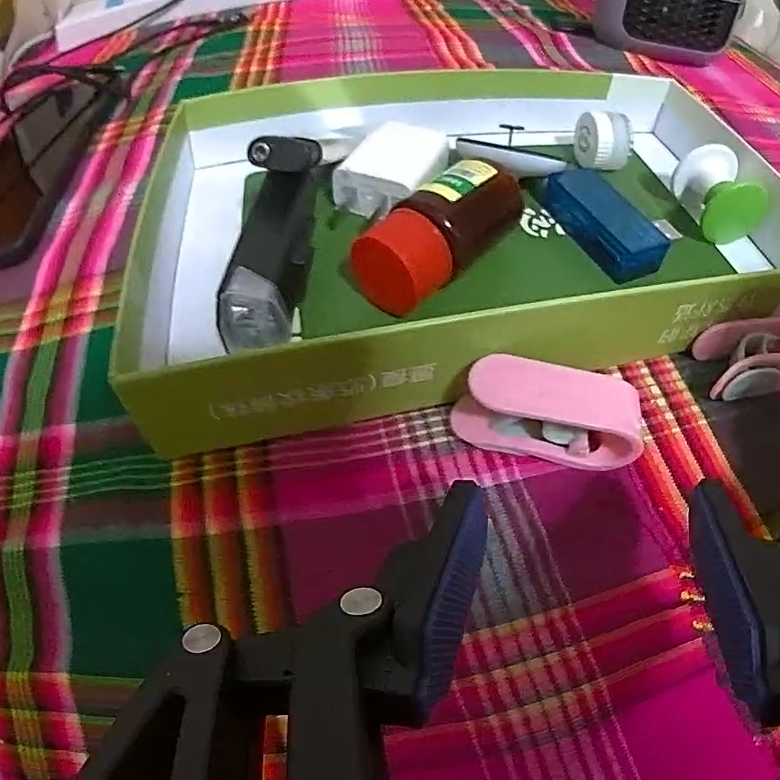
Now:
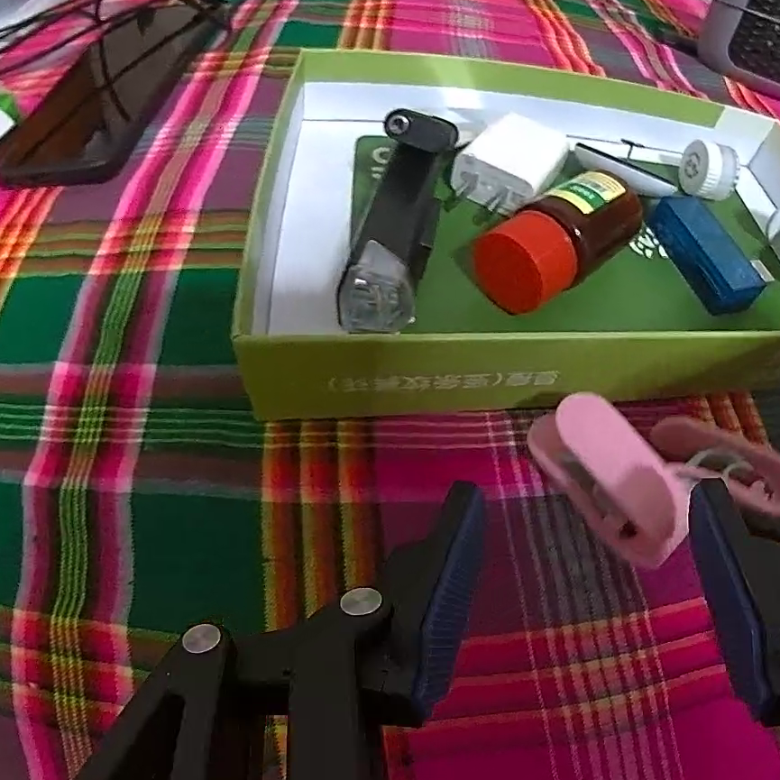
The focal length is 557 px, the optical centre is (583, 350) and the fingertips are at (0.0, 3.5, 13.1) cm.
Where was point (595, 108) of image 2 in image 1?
[477, 102]
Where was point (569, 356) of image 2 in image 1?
[445, 345]
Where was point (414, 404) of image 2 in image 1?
[303, 421]
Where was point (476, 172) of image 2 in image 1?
[354, 185]
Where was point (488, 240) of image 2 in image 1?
[360, 246]
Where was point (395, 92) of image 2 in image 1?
[274, 124]
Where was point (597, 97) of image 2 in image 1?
[478, 90]
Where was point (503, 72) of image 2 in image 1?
[378, 83]
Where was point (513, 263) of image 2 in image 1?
[386, 265]
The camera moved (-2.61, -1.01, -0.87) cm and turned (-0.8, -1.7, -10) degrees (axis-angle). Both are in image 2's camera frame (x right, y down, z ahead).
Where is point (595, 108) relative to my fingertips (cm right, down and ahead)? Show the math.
In image 1: (477, 102)
Lens distortion: too large to triangulate
Depth ~ 23.8 cm
Right of the camera ~ 0.6 cm
Down from the camera ~ -11.1 cm
Offset = (right, down, depth) - fingertips = (0.6, -11.1, 23.8) - (0.0, 3.5, 13.1) = (0.6, -14.6, 10.7) cm
Between the fingers? no
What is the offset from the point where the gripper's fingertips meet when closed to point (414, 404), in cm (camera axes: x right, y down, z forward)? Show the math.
In image 1: (303, 421)
Lens distortion: too large to triangulate
Depth ~ 13.9 cm
Right of the camera ~ -4.4 cm
Down from the camera ~ 1.4 cm
Offset = (right, down, depth) - fingertips = (-4.4, 1.4, 13.9) - (0.0, 3.5, 13.1) = (-4.4, -2.1, 0.8) cm
Between the fingers? maybe
